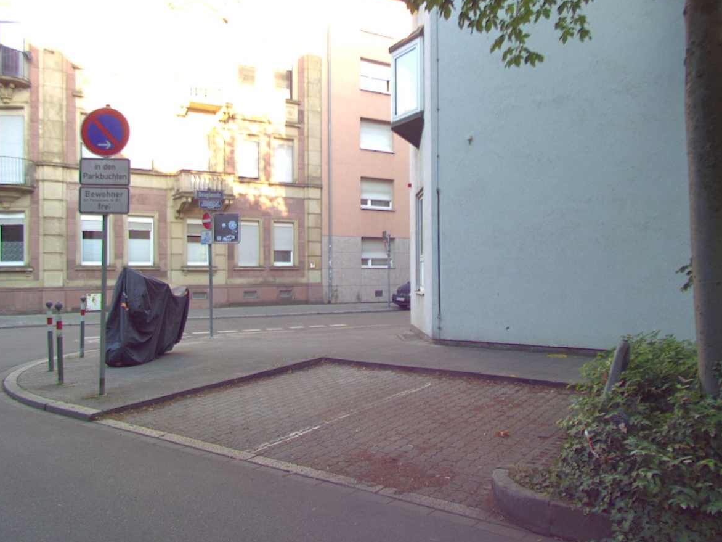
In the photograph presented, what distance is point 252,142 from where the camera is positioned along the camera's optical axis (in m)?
25.5

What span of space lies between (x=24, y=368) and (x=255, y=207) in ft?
54.0

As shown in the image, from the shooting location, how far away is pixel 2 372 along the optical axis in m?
9.33

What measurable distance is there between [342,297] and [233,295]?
5388mm

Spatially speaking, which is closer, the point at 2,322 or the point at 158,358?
the point at 158,358

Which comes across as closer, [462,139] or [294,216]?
[462,139]

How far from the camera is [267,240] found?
25.8 m

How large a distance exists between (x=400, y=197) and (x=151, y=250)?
12324 millimetres

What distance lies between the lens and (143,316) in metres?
9.56

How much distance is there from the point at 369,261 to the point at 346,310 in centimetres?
381

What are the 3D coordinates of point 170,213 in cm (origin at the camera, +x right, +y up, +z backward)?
(-736, 215, -2324)

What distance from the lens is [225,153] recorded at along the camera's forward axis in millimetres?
24524

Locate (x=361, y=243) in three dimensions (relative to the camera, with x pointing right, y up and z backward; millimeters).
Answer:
(10, 1226, -28711)

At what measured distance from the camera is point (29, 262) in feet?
66.9

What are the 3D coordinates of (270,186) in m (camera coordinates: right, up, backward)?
(-3.84, 3.49, -25.84)

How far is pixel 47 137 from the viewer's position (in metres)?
20.6

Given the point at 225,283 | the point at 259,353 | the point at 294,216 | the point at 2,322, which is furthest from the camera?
the point at 294,216

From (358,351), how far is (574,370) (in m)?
3.49

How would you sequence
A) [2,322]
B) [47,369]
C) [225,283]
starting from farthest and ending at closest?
[225,283]
[2,322]
[47,369]

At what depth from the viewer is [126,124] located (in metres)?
7.12

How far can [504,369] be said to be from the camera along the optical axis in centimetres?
863

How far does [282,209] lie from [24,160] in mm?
10186

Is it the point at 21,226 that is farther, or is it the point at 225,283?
the point at 225,283
